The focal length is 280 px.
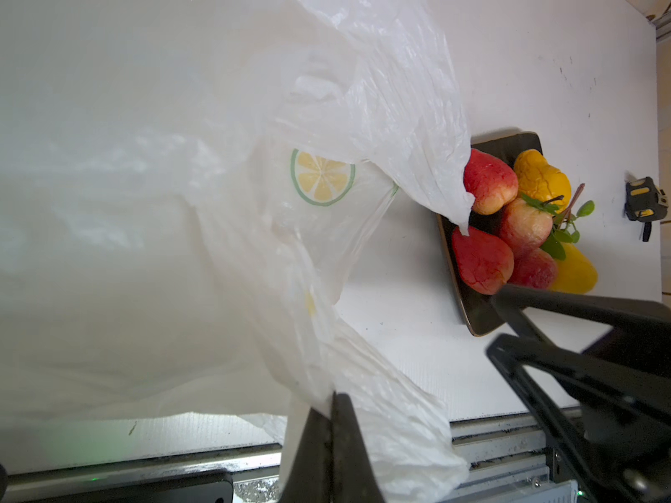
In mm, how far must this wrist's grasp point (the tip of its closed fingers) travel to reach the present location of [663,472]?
138

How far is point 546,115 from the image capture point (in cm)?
42.6

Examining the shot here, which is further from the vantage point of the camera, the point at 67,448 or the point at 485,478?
the point at 485,478

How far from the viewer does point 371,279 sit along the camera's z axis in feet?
0.961

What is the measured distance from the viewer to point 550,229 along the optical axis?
31.8 centimetres

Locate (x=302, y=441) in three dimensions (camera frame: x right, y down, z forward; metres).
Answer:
(-0.008, 0.046, 0.072)

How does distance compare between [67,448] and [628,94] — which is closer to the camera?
[67,448]

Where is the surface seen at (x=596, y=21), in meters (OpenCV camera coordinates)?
(0.465, -0.385, 0.501)

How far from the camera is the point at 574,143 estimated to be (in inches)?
17.72

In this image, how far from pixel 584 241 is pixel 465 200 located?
0.954ft

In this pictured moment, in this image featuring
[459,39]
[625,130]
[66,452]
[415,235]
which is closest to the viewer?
[66,452]

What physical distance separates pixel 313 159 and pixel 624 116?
62.7cm

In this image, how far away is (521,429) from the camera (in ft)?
1.218

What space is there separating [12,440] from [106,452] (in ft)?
0.177

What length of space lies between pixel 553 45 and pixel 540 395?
53.9cm

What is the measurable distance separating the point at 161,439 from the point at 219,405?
4.5 centimetres

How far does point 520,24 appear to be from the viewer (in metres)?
0.415

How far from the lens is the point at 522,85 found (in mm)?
407

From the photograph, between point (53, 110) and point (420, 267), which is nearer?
point (53, 110)

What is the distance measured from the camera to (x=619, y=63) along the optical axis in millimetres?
525

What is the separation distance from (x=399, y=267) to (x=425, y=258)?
0.122 ft

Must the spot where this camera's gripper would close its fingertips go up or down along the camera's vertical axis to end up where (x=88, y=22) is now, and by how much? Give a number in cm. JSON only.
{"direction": "up", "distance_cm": 21.3}

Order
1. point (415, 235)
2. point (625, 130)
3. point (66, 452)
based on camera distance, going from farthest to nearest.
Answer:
point (625, 130) → point (415, 235) → point (66, 452)

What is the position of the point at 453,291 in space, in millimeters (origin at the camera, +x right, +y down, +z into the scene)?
(140, 44, 334)

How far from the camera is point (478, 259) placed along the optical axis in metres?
0.321

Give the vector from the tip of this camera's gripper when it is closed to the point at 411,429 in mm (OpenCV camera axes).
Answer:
(31, 17, 18)

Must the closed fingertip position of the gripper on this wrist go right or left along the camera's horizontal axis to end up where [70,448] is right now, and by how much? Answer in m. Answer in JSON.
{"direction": "left", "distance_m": 0.184}
